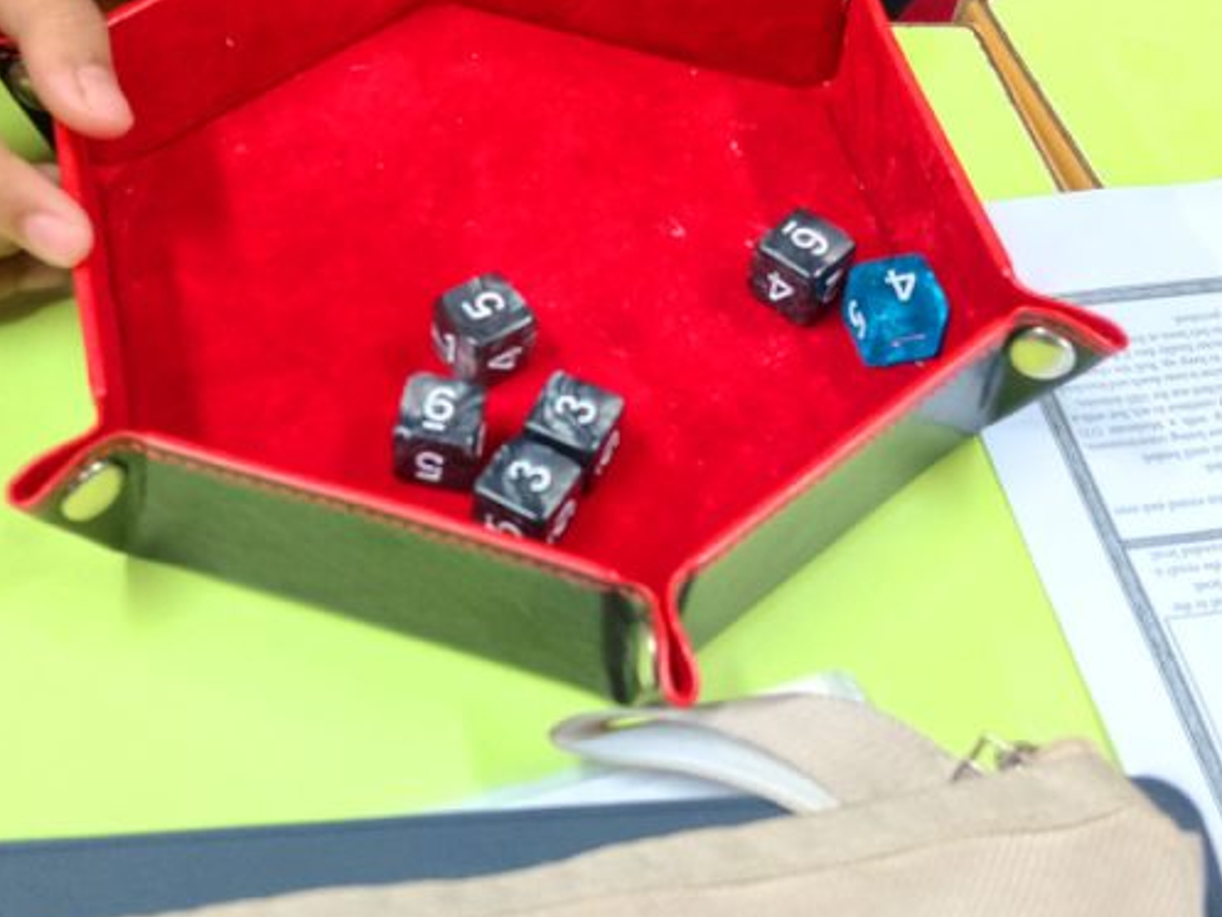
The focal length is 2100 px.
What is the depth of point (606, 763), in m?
0.37
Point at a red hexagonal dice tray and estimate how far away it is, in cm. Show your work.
Pixel: (547, 185)
Edge pixels: (79, 269), (1122, 338)
Size in pixels = √((1122 − 79)² + (338 − 269)²) = 1045 px
Actual size ≈ 20.6 cm
Distance = focal length × actual size / size in pixels = 2100 × 20.6 / 1045 = 41.4 cm
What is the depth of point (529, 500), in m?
0.36
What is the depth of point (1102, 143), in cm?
46.9
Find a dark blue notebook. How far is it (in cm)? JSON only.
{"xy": [109, 881], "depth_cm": 34.7}
